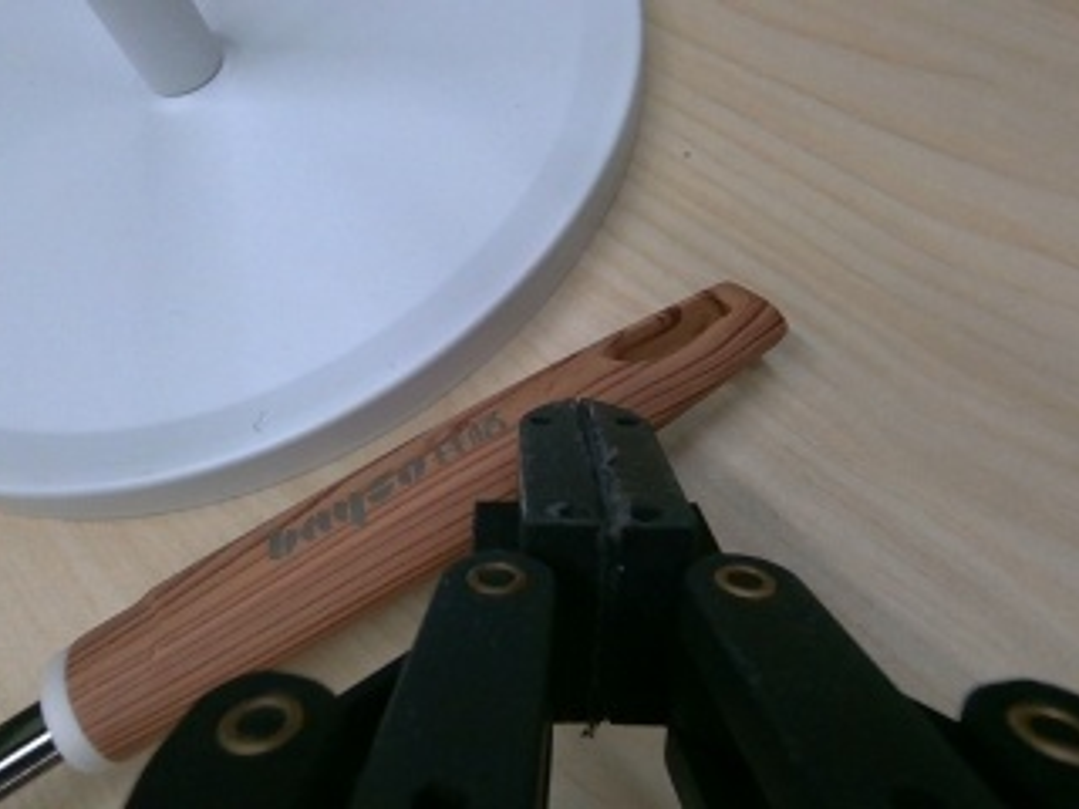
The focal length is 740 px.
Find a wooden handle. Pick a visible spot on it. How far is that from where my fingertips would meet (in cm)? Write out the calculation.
Where the fingertips would meet: pixel (563, 447), depth ~ 11.2 cm
Wooden handle: pixel (379, 530), depth ~ 9.3 cm
Forward = object depth - fingertip depth = 9.3 - 11.2 = -1.9 cm
Right of the fingertips ~ -2.5 cm
Down from the fingertips ~ 0.9 cm
Distance = sqrt(forward**2 + right**2 + down**2) = sqrt((-1.9)**2 + (-2.5)**2 + 0.9**2) = 3.3 cm
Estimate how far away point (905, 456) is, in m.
0.119
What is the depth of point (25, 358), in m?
0.141
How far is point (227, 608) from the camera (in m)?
0.091
